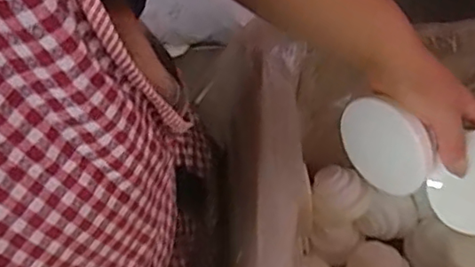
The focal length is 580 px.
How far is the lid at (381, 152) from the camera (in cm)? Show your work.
Endpoints: (387, 101), (387, 193)
Physical size ≈ 7.8 cm
Size in the image = 193 - 101 = 92 px
Depth = focal length · physical size / size in the image = 580 · 7.8 / 92 = 49.2 cm
